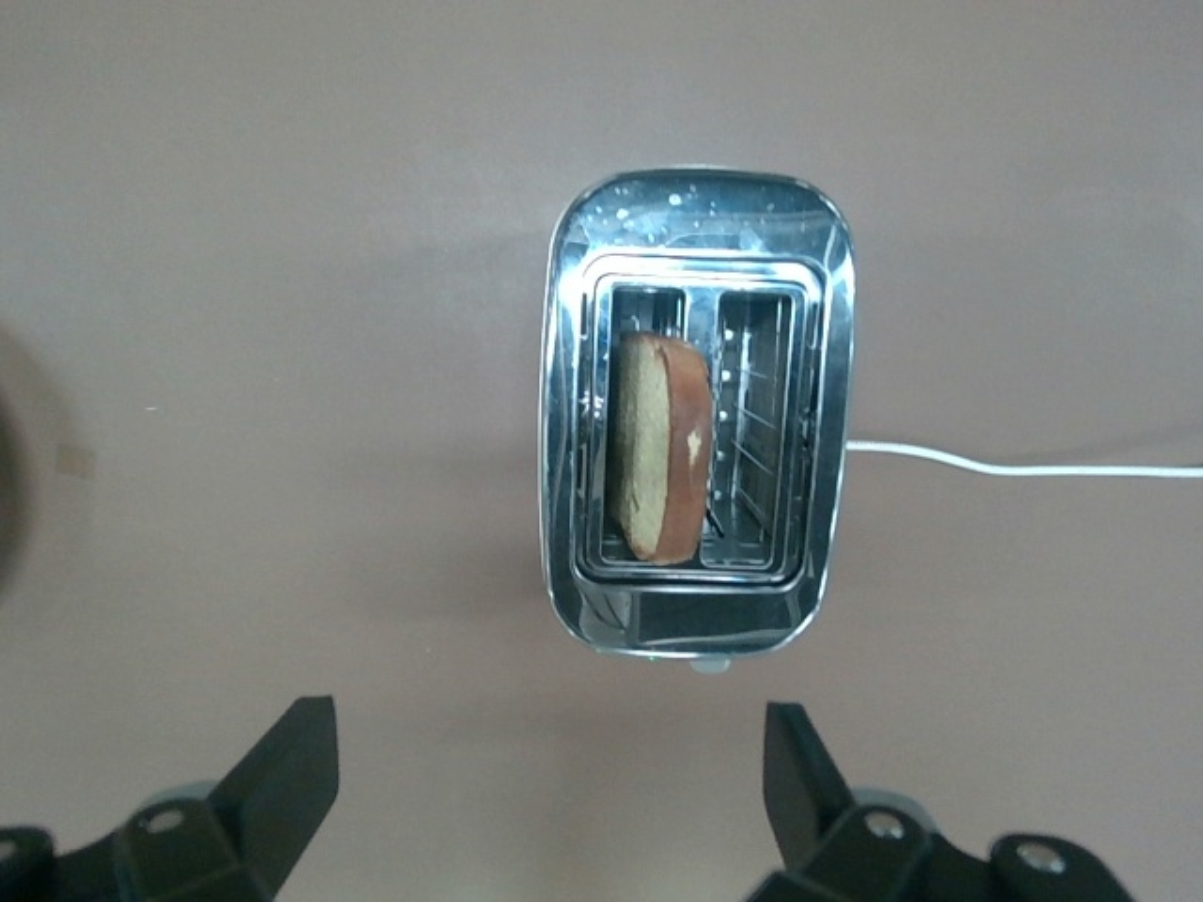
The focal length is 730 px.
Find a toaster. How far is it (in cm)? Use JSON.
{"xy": [728, 262], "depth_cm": 34.6}
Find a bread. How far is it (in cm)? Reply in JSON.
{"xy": [662, 427], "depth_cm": 31.9}
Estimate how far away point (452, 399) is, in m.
0.54
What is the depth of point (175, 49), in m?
0.50
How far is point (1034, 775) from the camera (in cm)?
59.9
